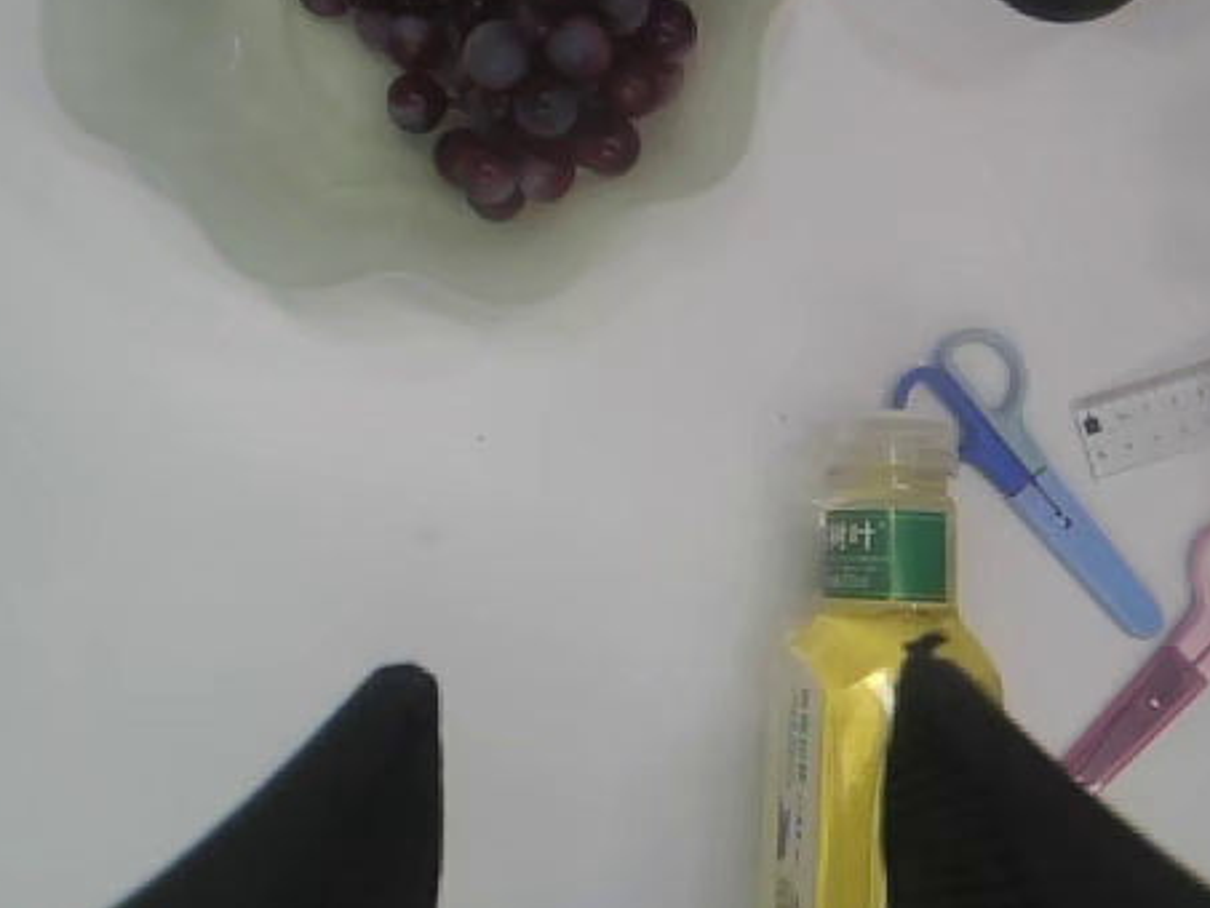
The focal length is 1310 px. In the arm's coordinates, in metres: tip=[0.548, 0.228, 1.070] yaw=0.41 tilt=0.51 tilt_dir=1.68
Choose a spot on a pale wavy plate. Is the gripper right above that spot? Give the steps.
Pale wavy plate: pixel (188, 108)
Spot straight below the gripper: (498, 615)
Offset right in the image ≈ -0.097 m
Offset up in the image ≈ 0.153 m
Image right, in the arm's axes = (cos(yaw), sin(yaw)) = (cos(0.41), sin(0.41)) = (0.917, 0.399)
Image up, in the arm's axes = (-sin(yaw), cos(yaw)) = (-0.399, 0.917)
Move = offset right × image right + offset up × image up = -0.097 × (0.917, 0.399) + 0.153 × (-0.399, 0.917) = (-0.150, 0.102) m
New position = tip + move = (0.548, 0.228) + (-0.150, 0.102) = (0.398, 0.330) m
Distance to move = √((-0.150)² + 0.102²) = 0.181 m
Lined up (within 0.02 m)? 0.181 ≥ 0.02, so no
